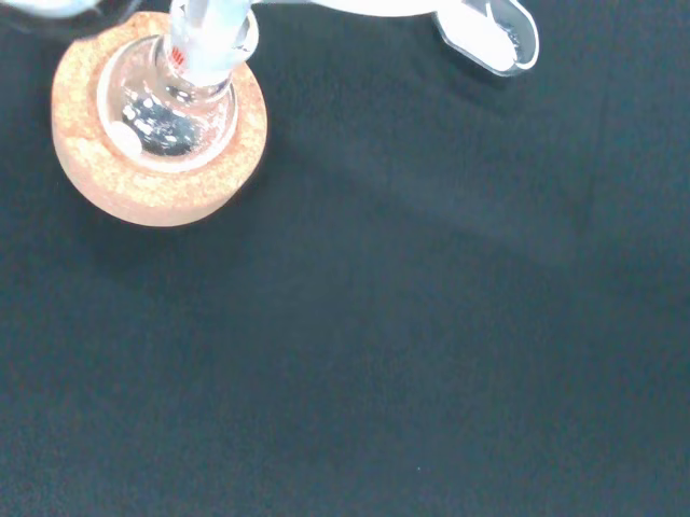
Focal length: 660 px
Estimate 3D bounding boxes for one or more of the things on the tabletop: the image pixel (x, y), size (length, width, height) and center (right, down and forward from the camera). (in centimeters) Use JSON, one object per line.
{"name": "round cork ring", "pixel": [122, 189], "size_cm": [7.6, 7.3, 3.0], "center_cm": [-7.4, -5.0, 26.0]}

